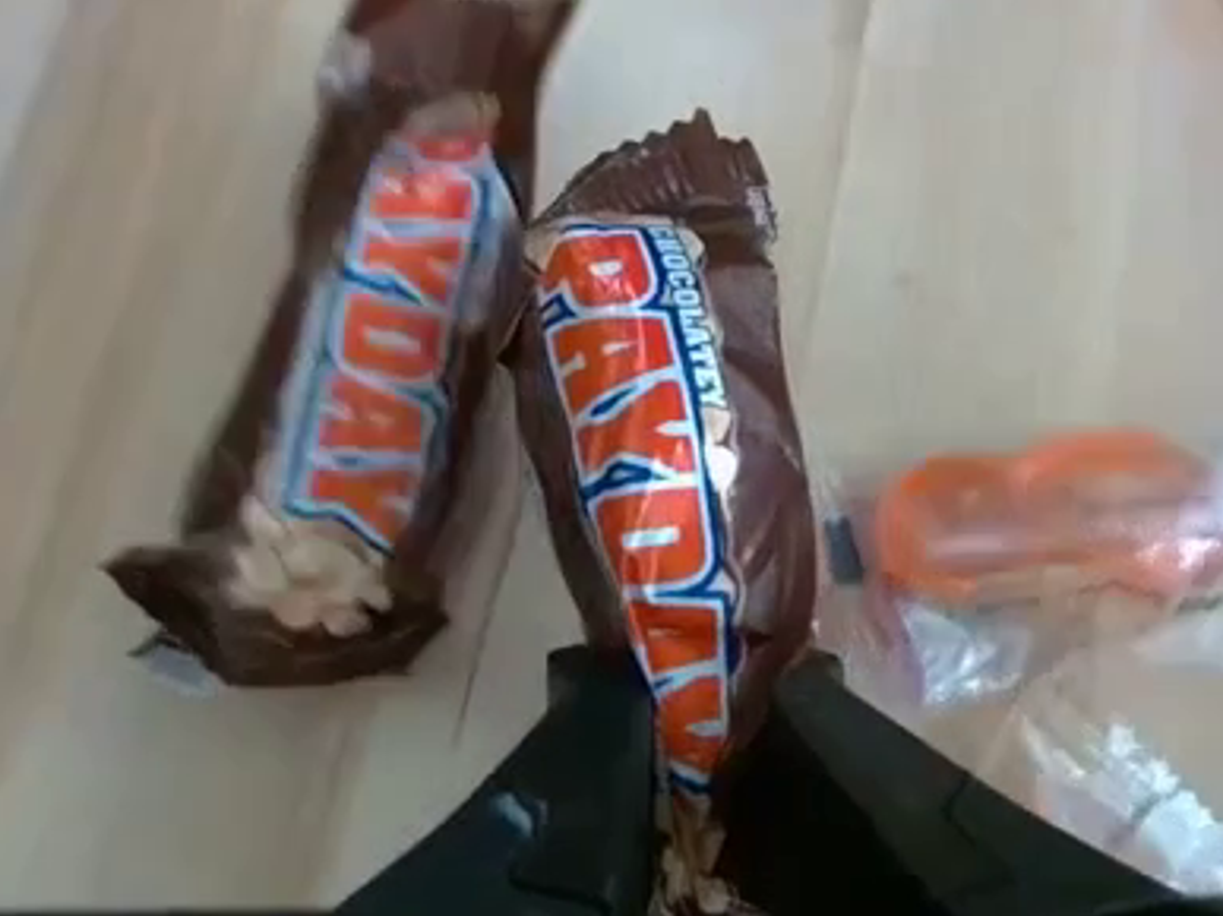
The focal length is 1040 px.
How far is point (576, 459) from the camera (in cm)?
9.9
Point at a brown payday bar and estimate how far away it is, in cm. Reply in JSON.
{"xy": [655, 393], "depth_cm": 9.8}
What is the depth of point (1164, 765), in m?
0.130
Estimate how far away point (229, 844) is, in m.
0.128
